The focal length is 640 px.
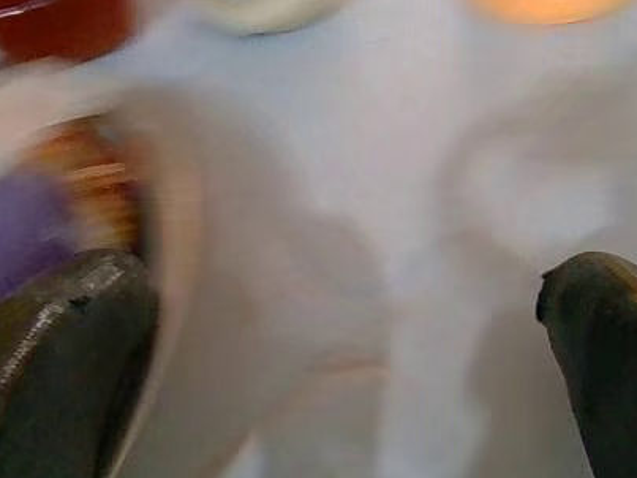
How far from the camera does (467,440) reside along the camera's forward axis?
100 millimetres

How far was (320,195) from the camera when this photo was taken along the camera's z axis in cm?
14.2

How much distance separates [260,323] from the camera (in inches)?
4.84

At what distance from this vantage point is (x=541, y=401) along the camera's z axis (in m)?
0.102

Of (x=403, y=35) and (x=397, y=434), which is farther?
(x=403, y=35)

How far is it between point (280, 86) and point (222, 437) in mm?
102

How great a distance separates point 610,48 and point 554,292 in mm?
92

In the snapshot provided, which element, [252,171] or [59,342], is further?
[252,171]

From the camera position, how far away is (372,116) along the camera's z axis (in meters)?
0.159

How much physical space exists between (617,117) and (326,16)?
0.090 m

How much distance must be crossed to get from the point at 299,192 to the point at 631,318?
8.1 centimetres

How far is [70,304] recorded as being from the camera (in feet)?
0.245

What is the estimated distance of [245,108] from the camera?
172 millimetres

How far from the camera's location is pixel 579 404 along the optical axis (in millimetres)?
88

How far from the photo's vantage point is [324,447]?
0.341ft

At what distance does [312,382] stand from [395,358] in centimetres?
1.5

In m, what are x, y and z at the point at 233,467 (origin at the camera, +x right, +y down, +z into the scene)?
(-0.014, 0.037, 0.104)

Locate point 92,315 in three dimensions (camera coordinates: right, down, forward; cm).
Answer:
(-2.8, 0.9, 7.7)

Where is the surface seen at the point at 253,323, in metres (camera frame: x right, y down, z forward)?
(-0.013, 0.016, 0.123)

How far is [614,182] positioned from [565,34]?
5.4 cm

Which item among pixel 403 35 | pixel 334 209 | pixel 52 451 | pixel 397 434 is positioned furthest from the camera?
pixel 403 35

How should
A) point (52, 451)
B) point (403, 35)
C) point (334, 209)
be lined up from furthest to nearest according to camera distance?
point (403, 35) > point (334, 209) > point (52, 451)

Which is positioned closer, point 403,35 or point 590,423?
point 590,423
